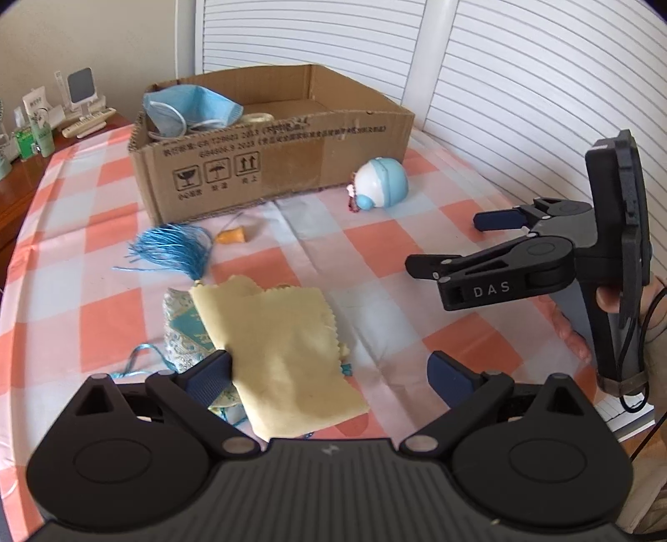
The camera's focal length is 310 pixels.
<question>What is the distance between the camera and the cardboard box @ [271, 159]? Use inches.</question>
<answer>It's 9.2 inches away.</answer>
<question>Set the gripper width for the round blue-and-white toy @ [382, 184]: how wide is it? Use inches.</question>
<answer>Around 2.2 inches, I'd say.</answer>
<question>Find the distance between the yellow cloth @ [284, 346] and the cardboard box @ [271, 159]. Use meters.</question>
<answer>Close to 0.155 meters.</answer>
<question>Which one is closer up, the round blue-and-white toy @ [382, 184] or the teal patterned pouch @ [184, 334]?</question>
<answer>It's the teal patterned pouch.</answer>
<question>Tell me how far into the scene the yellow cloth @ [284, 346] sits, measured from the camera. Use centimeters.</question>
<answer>Its depth is about 15.3 centimeters.</answer>
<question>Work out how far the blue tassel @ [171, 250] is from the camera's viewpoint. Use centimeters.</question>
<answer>About 21.7 centimeters.</answer>
